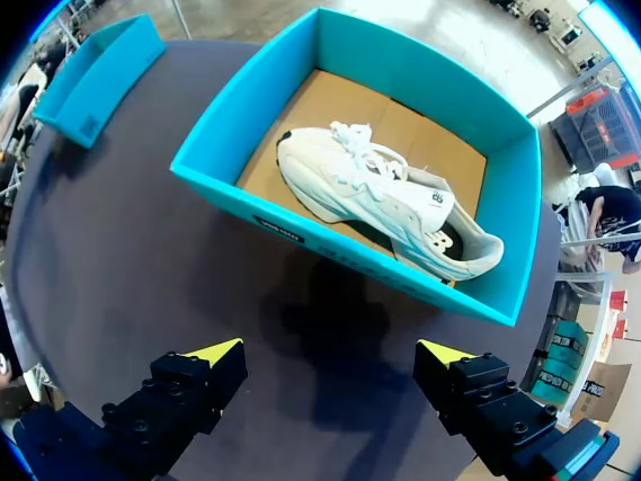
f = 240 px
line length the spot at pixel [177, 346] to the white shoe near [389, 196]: 347 millimeters.
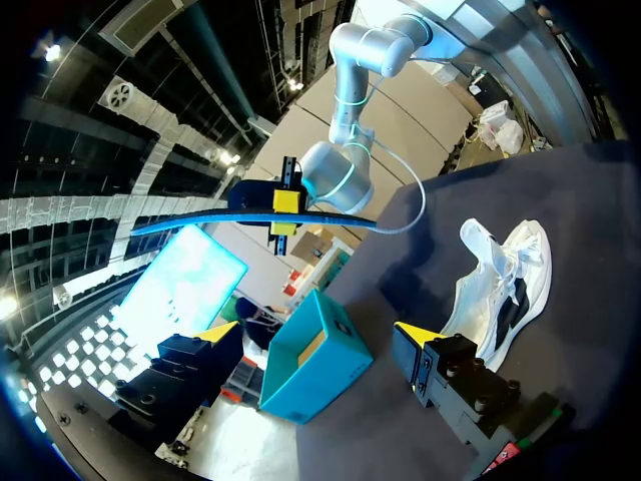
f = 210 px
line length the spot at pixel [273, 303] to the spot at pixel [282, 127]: 2061 millimeters.
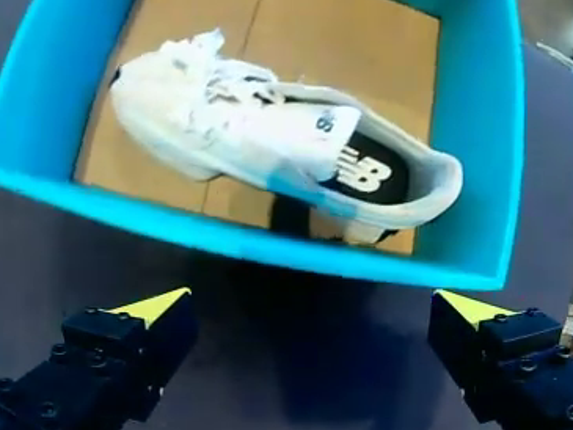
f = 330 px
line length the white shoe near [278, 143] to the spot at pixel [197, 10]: 218 millimeters.
